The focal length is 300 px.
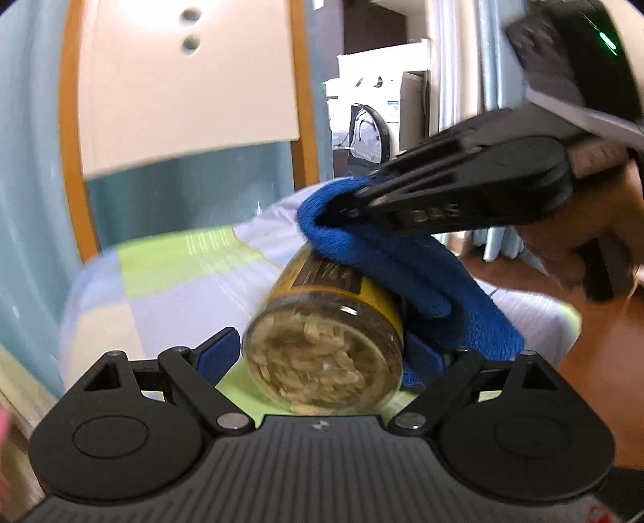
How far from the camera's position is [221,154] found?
43.5 cm

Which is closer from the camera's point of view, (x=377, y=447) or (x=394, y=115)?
(x=377, y=447)

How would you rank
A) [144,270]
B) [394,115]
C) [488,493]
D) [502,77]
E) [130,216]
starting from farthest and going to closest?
[394,115] → [502,77] → [130,216] → [144,270] → [488,493]

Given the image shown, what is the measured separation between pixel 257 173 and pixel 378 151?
0.98 meters

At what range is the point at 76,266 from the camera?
314 millimetres

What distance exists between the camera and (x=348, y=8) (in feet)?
4.46

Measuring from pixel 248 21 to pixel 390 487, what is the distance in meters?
0.46

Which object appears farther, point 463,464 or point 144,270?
point 144,270

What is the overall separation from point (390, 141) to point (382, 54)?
0.50 meters

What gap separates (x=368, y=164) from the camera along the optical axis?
1381 mm

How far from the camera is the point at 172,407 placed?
0.209 feet

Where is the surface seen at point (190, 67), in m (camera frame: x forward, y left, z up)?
(0.279, 0.158, 0.236)

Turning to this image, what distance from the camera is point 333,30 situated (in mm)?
1415

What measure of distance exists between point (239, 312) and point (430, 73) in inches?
53.34

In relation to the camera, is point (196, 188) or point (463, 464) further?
point (196, 188)

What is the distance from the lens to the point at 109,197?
14.54 inches

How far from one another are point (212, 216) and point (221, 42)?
27.6 cm

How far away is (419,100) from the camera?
1181 millimetres

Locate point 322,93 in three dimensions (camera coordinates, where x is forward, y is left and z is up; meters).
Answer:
(0.499, 0.000, 0.321)

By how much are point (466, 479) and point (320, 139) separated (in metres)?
0.57

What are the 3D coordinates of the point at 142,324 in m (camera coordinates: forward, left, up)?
(0.242, 0.167, -0.055)

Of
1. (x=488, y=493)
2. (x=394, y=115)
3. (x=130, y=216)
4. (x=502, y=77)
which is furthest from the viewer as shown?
(x=394, y=115)

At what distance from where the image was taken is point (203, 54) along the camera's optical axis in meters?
0.28
